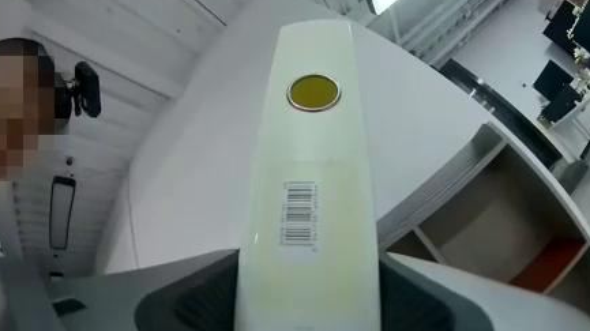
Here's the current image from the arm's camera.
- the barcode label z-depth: 9 cm.
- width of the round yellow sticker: 3 cm.
